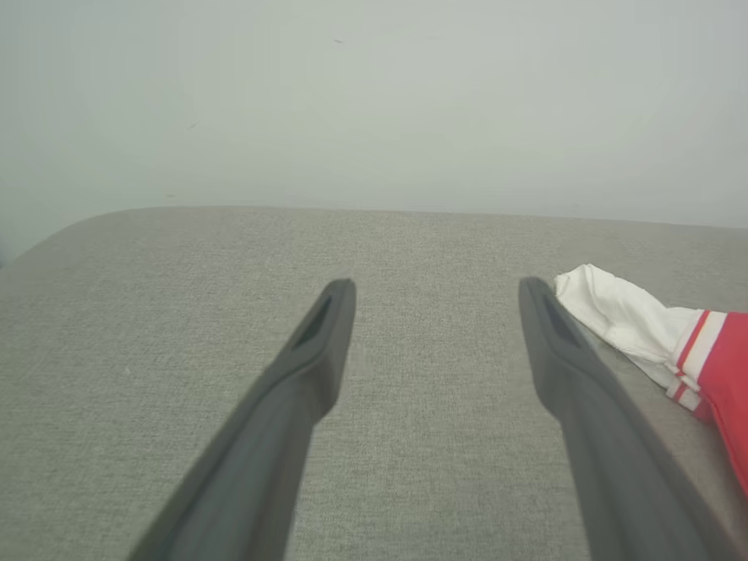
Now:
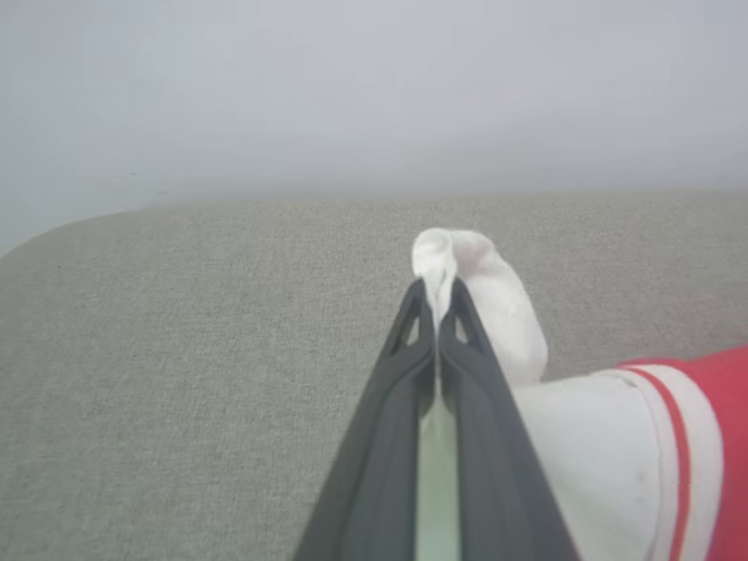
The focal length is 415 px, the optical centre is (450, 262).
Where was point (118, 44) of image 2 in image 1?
[182, 94]
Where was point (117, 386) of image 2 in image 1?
[152, 279]
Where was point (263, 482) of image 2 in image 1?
[248, 324]
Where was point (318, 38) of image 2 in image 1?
[325, 100]
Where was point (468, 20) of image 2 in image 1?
[432, 94]
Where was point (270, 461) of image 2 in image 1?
[254, 315]
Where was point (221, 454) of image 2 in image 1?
[221, 310]
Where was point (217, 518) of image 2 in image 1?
[213, 338]
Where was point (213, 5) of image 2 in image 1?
[255, 73]
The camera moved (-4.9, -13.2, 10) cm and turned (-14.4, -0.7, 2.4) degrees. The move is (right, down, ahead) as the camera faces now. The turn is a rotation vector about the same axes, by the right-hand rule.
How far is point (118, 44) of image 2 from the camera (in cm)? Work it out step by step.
Same point in image 1: (182, 94)
Lens distortion: too large to triangulate
Depth by eye ≈ 38.5 cm
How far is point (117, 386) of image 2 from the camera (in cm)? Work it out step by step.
Same point in image 1: (152, 279)
Lens distortion: too large to triangulate
Depth by eye ≈ 23.3 cm
